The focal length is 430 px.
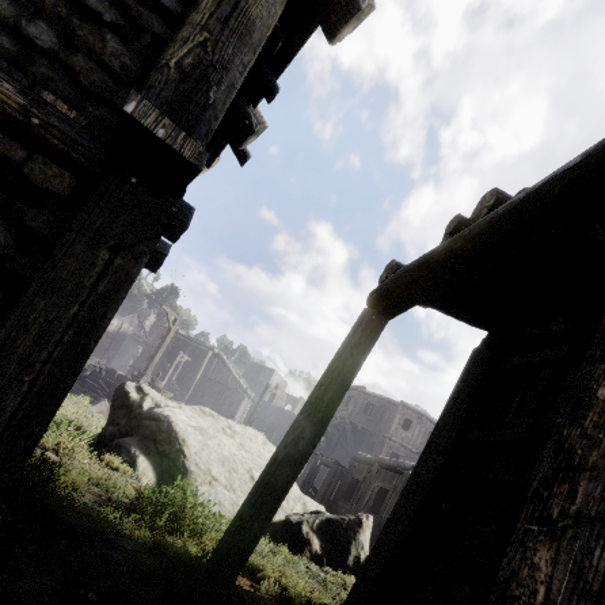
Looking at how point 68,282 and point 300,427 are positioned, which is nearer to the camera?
point 68,282

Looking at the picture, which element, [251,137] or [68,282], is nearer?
[68,282]

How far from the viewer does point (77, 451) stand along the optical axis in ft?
28.1

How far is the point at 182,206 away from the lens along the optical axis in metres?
3.15

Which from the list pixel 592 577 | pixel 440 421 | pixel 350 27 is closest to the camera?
pixel 592 577

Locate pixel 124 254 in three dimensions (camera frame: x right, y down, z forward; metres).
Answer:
(-1.16, -0.30, 2.88)

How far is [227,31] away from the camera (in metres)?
3.44

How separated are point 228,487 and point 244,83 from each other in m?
8.44

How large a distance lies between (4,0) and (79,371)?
2.31 metres

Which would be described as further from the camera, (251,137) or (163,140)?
(251,137)

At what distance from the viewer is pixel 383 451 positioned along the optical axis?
29999 mm

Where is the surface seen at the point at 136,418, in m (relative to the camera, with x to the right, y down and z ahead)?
(-4.11, 2.90, 10.54)

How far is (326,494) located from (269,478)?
13174mm

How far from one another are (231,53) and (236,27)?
207 millimetres

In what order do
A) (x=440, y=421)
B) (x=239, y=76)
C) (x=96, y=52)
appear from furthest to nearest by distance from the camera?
1. (x=440, y=421)
2. (x=239, y=76)
3. (x=96, y=52)

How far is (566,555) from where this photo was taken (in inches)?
55.8

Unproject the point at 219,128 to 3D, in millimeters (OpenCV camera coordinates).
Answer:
(-1369, -2798, 7481)

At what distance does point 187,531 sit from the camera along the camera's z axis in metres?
5.93

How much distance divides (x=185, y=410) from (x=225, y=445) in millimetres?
1550

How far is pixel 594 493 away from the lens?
1.49 meters

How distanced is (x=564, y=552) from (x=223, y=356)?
48805mm

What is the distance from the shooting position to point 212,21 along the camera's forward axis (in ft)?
11.1

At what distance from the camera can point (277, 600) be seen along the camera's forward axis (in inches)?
222
